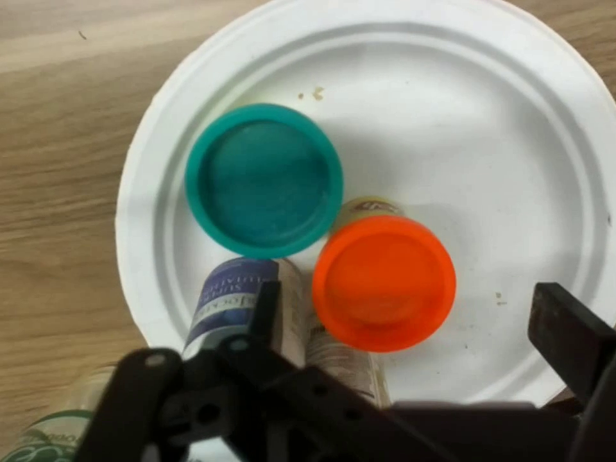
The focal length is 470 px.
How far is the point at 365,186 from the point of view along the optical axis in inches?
8.13

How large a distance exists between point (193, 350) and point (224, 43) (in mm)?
107

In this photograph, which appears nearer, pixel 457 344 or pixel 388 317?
pixel 388 317

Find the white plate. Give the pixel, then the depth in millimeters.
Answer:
(471,148), 199 millimeters

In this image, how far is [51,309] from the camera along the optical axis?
0.23m

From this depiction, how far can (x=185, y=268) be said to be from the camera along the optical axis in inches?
8.26

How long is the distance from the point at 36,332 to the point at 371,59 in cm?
20.6

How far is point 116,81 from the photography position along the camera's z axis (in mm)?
195

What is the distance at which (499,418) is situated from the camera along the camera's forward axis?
9.2 centimetres

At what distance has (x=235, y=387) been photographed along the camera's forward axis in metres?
0.11

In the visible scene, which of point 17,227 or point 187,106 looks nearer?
point 187,106

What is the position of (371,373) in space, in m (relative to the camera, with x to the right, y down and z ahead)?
(0.026, 0.057, 0.188)

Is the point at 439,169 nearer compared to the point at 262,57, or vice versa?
the point at 262,57

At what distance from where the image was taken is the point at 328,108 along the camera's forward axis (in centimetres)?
19.5

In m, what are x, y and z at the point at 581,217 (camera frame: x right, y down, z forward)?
(0.115, -0.006, 0.196)

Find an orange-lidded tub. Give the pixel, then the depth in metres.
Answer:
(385,282), 0.166 metres

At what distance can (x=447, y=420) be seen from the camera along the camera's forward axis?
0.09 meters

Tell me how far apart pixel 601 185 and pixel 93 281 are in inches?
8.94

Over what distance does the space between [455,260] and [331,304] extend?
7.9 centimetres
